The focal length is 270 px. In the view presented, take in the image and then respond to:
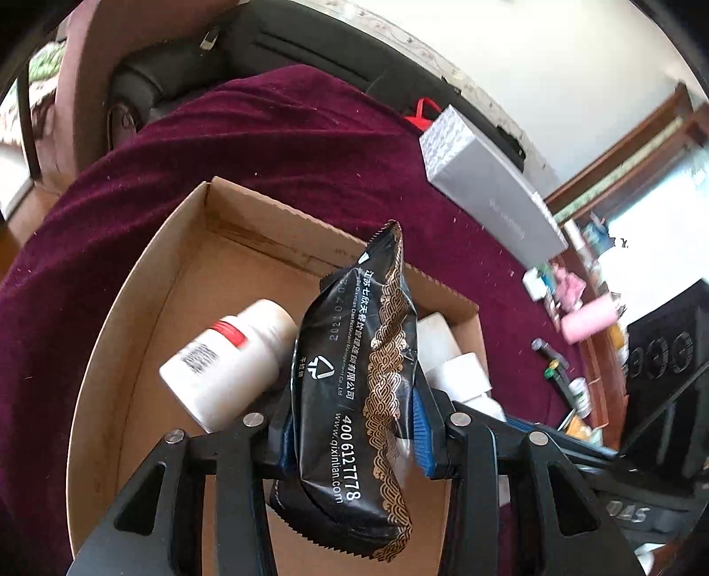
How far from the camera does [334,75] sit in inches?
35.35

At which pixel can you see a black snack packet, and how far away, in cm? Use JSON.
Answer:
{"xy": [354, 377], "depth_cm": 8.8}

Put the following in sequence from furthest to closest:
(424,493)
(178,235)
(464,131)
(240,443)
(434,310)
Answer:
(464,131) > (434,310) > (424,493) > (178,235) > (240,443)

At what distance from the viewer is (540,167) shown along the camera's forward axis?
132.9cm

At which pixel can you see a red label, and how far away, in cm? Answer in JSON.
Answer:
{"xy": [230, 334], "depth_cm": 9.4}

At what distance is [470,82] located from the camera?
101.8cm

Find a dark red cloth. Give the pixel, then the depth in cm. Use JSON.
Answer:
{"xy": [265, 146], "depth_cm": 17.7}

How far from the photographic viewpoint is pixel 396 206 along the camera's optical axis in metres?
0.260

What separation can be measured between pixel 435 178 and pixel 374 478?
36.4 cm

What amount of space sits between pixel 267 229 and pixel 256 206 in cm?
1.5

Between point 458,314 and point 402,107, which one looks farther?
point 402,107

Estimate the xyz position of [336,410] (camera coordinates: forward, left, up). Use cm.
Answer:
(7.9, 0.6, -3.4)

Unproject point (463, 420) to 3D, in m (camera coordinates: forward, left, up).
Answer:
(0.076, -0.034, -0.038)

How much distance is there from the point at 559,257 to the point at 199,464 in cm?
157.4

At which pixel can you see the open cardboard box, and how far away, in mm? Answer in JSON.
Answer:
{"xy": [146, 283], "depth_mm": 83}

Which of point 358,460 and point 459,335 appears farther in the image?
point 459,335

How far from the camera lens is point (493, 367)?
0.787 feet

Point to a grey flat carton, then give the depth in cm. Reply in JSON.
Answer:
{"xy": [487, 190], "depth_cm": 33.3}

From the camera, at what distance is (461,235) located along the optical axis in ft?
1.063

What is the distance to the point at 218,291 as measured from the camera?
0.124 meters

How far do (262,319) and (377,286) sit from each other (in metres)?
0.048

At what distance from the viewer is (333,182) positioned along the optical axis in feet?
0.717
